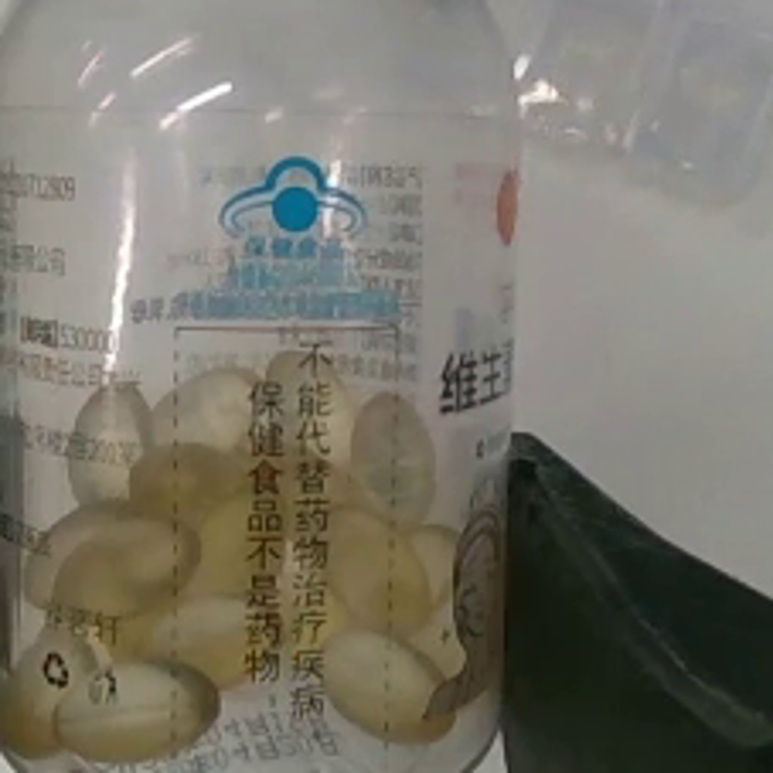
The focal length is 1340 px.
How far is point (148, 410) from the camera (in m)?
0.106
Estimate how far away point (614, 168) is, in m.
0.318
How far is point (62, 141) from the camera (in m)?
0.107
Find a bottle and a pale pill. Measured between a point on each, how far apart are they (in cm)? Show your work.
Bottle: at (246, 117), depth: about 10.4 cm
Pale pill: at (141, 713), depth: about 10.8 cm
Offset in the image plane: about 4.8 cm
Depth offset = 10.8 - 10.4 = 0.4 cm
Straight-line distance = sqrt(offset in the image plane^2 + depth offset^2) = sqrt(4.8^2 + 0.4^2) = 4.8 cm
